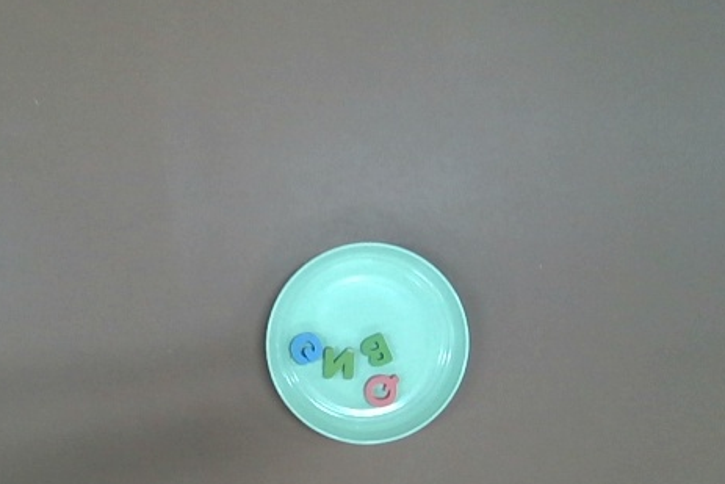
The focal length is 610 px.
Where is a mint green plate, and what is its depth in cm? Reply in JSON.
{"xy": [365, 290], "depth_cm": 60.8}
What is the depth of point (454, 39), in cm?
58.8
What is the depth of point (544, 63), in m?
0.59
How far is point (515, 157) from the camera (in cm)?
59.8
